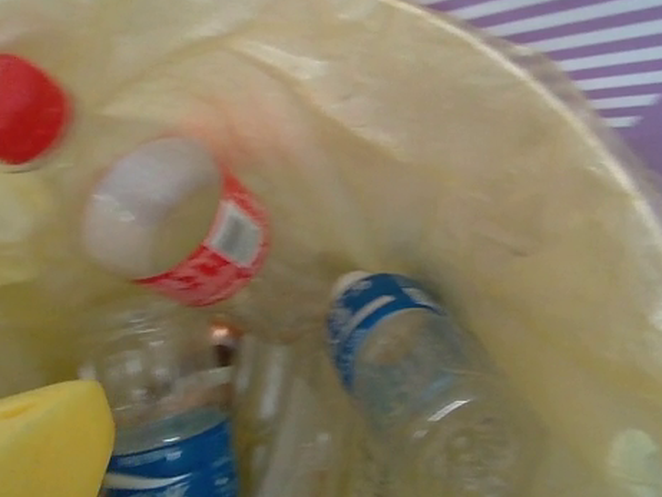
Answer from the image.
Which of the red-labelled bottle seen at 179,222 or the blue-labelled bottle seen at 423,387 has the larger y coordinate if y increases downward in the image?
the blue-labelled bottle

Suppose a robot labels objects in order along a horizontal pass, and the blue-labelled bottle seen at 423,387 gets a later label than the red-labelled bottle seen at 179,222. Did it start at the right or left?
left

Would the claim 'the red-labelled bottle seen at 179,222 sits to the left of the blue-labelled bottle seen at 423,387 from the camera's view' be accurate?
yes

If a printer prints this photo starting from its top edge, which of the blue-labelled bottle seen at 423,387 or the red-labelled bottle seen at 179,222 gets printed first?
the red-labelled bottle

